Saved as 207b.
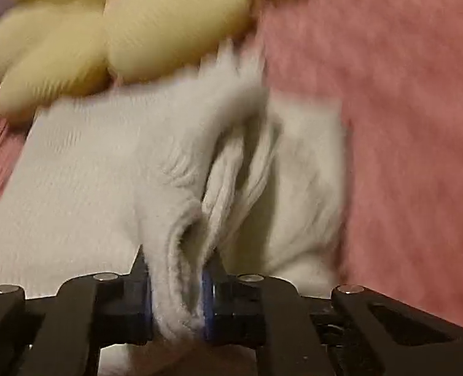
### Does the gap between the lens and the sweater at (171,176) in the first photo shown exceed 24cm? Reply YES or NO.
NO

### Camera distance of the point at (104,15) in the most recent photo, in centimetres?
50.0cm

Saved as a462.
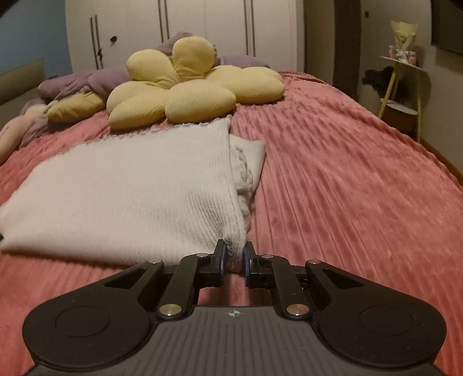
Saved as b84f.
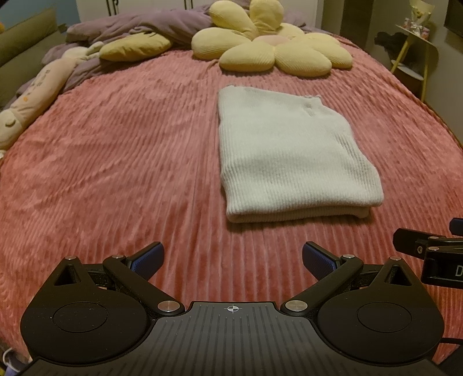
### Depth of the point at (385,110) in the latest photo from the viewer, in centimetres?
38.6cm

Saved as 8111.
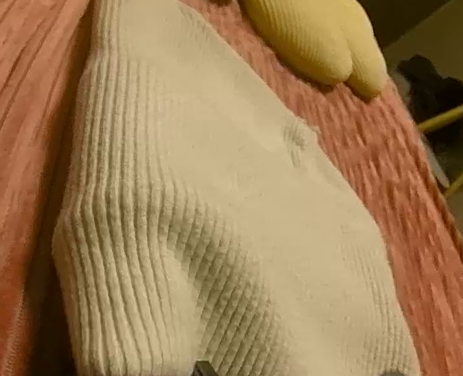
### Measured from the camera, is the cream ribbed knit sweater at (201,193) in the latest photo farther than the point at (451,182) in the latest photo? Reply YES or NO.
NO

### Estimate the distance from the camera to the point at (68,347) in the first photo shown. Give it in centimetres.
6.8cm

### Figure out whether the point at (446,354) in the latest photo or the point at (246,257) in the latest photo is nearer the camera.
The point at (246,257) in the latest photo

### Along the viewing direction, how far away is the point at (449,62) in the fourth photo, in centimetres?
270.4cm

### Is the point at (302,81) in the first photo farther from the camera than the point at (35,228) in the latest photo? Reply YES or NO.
YES

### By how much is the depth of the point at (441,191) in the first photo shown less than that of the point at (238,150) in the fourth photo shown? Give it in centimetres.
4.1cm

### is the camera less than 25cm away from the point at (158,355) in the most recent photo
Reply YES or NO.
YES

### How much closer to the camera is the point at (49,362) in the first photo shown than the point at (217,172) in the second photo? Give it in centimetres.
13.7cm

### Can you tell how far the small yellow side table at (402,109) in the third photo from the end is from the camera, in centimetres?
132.1cm

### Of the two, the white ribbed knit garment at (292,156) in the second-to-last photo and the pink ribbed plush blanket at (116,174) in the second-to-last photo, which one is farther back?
The pink ribbed plush blanket

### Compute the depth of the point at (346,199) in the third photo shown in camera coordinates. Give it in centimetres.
22.3cm

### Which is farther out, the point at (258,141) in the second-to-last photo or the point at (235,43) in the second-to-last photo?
The point at (235,43) in the second-to-last photo

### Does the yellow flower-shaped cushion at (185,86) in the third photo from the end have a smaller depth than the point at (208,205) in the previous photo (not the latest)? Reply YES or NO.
NO

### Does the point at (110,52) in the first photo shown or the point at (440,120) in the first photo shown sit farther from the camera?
The point at (110,52) in the first photo shown

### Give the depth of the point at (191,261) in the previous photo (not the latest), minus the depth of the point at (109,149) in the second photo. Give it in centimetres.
-9.0cm

